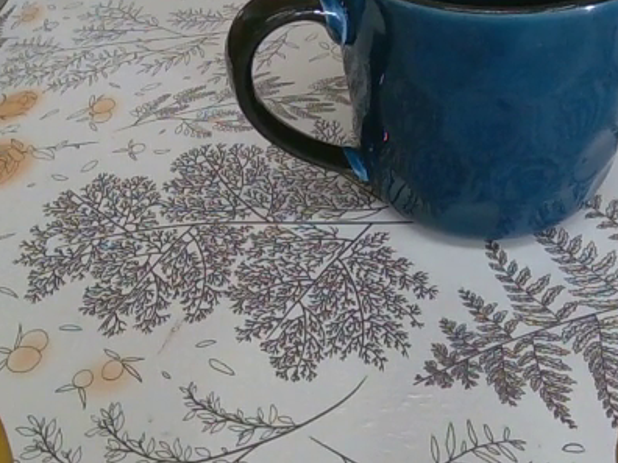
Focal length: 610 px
range to the spot at pixel (609, 33)	5.0 inches
the spot at pixel (242, 80) distance from viewpoint	6.3 inches
the spot at pixel (546, 214) z distance from camera	7.2 inches
more remote of the spot at pixel (13, 94) and the spot at pixel (398, 284)	The spot at pixel (13, 94)
lens-to-spot at pixel (237, 33) distance	6.1 inches
estimated depth of the spot at pixel (177, 239)	8.3 inches
